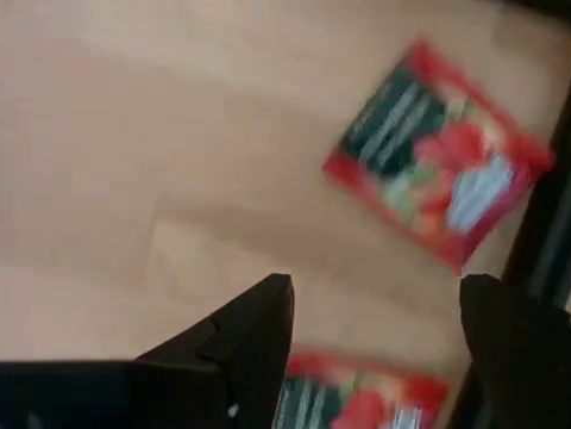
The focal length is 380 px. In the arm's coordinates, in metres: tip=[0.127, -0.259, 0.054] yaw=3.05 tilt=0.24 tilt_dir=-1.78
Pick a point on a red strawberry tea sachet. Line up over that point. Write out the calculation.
Red strawberry tea sachet: at (434, 156)
Going straight down, the gripper lands at: (359, 239)
Gap right in the picture ≈ 0.033 m
Gap up in the picture ≈ 0.038 m
Picture right, in the arm's axes = (cos(yaw), sin(yaw)) = (cos(3.05), sin(3.05)) = (-0.996, 0.091)
Picture up, in the arm's axes = (-sin(yaw), cos(yaw)) = (-0.091, -0.996)
Move = gap right * picture right + gap up * picture up = 0.033 * (-0.996, 0.091) + 0.038 * (-0.091, -0.996) = (-0.036, -0.035) m
New position = tip + move = (0.127, -0.259) + (-0.036, -0.035) = (0.091, -0.294) m
Distance to move = sqrt((-0.036)^2 + (-0.035)^2) = 0.050 m
Already lined up (within 0.02 m)? 0.050 >= 0.02, so no
